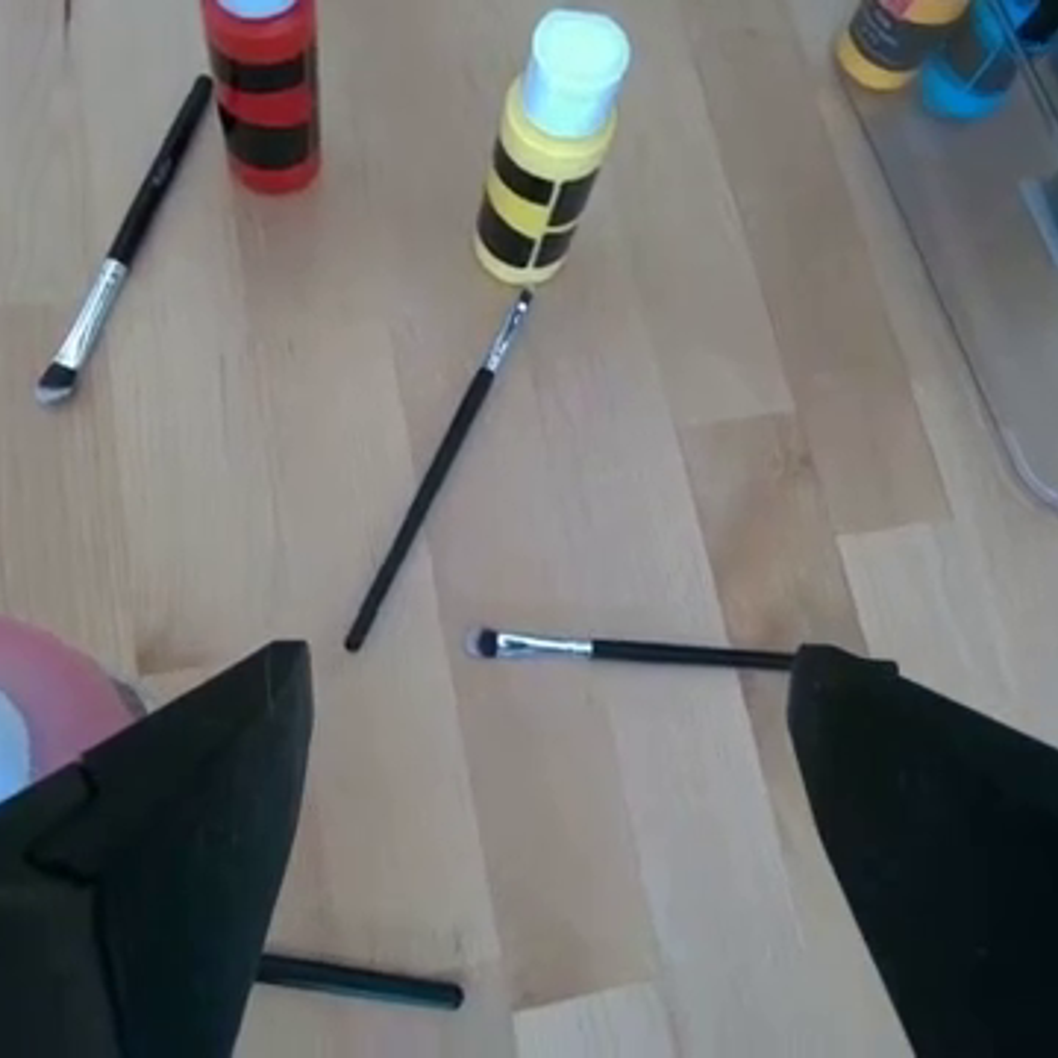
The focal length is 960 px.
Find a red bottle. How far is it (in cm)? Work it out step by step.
Location: (277, 72)
Edges: (215, 97), (315, 95)
Size in the image = √((315 − 215)² + (97 − 95)²) = 100 px
Physical size ≈ 3.1 cm
Depth = focal length × physical size / size in the image = 960 × 3.1 / 100 = 29.8 cm
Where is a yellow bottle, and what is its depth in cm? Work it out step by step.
Location: (556, 113)
Edges: (500, 136), (600, 160)
Size in the image = √((600 − 500)² + (160 − 136)²) = 103 px
Physical size ≈ 3.1 cm
Depth = focal length × physical size / size in the image = 960 × 3.1 / 103 = 28.9 cm
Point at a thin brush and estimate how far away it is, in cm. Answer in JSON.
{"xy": [492, 645], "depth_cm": 30.3}
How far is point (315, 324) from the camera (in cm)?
33.0
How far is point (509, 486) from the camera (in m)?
0.322
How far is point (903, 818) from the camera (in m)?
0.083
